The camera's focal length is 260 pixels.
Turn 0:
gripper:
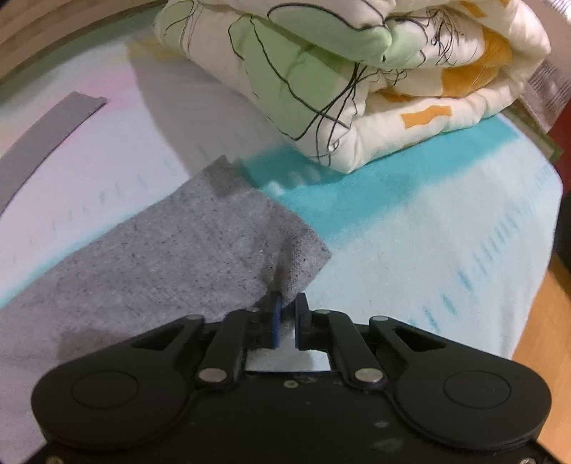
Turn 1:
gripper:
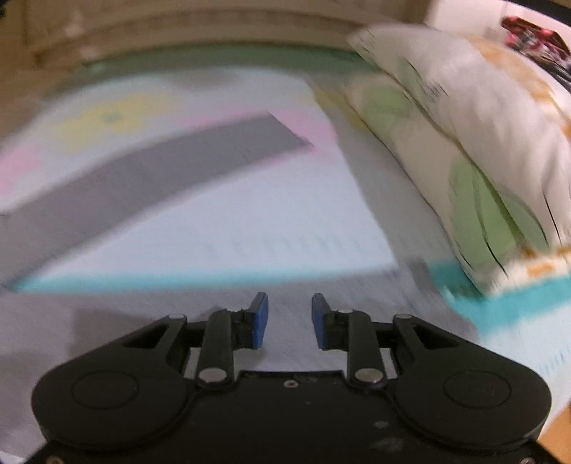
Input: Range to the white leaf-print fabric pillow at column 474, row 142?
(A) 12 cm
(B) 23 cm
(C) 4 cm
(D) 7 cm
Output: B
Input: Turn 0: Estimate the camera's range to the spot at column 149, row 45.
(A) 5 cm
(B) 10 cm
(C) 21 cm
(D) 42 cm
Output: D
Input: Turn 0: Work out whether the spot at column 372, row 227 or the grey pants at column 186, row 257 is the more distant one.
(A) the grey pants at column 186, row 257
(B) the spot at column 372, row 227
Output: B
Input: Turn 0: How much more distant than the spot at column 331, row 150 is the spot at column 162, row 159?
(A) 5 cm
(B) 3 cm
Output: B
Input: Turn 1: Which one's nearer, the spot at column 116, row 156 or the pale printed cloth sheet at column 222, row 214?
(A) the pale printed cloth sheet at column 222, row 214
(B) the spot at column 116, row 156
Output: A
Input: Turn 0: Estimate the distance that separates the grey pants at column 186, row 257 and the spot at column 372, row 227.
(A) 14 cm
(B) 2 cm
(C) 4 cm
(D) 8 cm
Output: A
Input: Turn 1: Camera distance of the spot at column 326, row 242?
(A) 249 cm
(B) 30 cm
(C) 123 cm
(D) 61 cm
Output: B
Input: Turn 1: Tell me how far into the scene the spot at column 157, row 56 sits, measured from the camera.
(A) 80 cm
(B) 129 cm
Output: A
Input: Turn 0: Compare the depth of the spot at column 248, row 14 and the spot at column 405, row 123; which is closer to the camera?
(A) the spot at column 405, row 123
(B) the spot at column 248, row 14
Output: B
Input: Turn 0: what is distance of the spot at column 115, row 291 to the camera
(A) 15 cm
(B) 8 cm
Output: A
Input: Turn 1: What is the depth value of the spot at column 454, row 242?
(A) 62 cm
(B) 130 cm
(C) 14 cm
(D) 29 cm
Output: D
